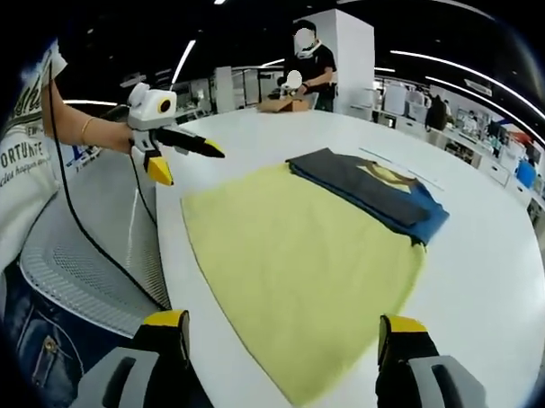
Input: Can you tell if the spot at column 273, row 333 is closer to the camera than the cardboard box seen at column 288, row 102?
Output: yep
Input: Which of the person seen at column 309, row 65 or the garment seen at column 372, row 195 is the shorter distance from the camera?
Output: The garment is nearer.
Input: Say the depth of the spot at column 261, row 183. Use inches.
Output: Roughly 14.2 in.
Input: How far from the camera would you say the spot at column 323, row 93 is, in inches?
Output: 55.5 in from the camera.
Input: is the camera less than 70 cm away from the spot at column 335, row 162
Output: yep
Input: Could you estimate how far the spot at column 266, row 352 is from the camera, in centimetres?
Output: I'd say 12.3 cm.
